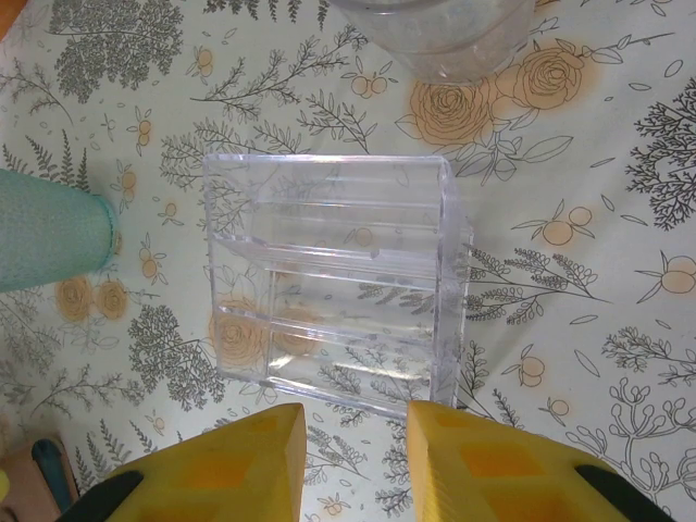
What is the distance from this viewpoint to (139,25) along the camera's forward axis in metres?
0.27

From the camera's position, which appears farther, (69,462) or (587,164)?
(69,462)

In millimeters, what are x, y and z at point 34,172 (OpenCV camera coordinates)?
(-242, -67, 321)

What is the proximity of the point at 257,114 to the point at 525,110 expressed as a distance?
0.468ft

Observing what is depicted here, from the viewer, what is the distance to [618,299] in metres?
0.17

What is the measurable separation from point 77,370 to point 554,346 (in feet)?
1.04

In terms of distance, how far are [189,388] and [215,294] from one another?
6.5cm

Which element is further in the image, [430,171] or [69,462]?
[69,462]

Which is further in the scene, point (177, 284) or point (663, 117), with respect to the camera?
point (177, 284)

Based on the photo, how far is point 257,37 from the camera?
239 millimetres

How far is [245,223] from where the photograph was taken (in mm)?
246

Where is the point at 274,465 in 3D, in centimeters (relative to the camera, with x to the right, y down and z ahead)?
(-1.2, 3.2, 6.5)

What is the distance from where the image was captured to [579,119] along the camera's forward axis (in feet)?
0.58

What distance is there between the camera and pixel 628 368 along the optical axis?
174 millimetres

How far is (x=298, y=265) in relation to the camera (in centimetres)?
23.3

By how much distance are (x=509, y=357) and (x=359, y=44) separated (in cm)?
17.0

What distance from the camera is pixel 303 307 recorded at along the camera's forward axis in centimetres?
23.3

